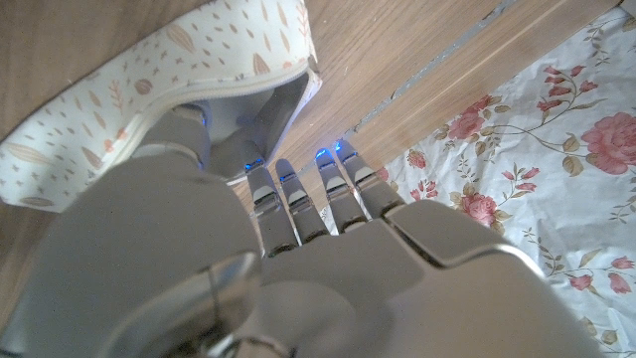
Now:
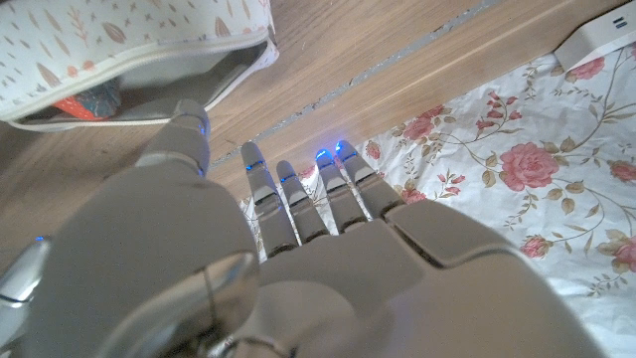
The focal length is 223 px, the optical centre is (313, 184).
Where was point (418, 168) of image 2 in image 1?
[476, 169]
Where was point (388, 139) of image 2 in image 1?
[431, 145]
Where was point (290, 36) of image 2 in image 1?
[333, 64]
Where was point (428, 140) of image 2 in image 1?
[481, 136]
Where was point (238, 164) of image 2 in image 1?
hidden
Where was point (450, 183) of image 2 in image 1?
[521, 179]
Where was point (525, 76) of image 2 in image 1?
[587, 39]
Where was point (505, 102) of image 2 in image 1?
[569, 75]
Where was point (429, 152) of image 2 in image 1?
[485, 149]
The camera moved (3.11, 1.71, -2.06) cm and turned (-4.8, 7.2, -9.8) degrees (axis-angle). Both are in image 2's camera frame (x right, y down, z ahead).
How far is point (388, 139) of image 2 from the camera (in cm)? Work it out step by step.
Same point in image 1: (431, 145)
Lens distortion: small
With the camera's turn undone = (431, 145) rotated by (4.8, -7.2, 9.8) degrees = (405, 146)
Disparity in x = 405 − 388 = 17 px
Pixels from centre = 405 − 313 = 92 px
Depth = (focal length × move right − pixels from centre × move ahead) / disparity = (223 × 3.11 − 92 × (-2.06)) / 17 = (693.53 − (-189.52)) / 17 = 883.05 / 17 = 51.9 cm
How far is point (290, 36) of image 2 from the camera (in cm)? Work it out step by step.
Same point in image 1: (333, 64)
Lens distortion: small, but non-square pixels can throw off triangulation
Depth by eye ≈ 20.2 cm
